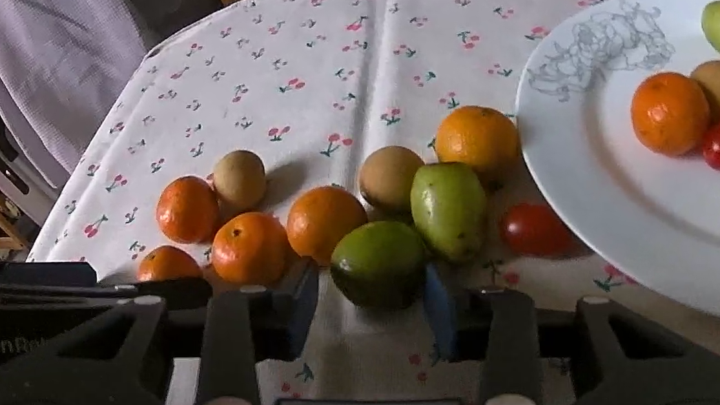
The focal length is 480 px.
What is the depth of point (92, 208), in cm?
27.4
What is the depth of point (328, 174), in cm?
22.9
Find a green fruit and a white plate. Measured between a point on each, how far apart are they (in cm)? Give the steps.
Green fruit: at (447, 197), depth ~ 16.4 cm
White plate: at (713, 241), depth ~ 13.3 cm
Difference in the image plane ~ 9.4 cm
Depth difference = 16.4 - 13.3 = 3.1 cm
Distance = sqrt(difference in the image plane**2 + depth difference**2) = sqrt(9.4**2 + 3.1**2) = 9.9 cm
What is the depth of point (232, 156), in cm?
22.7
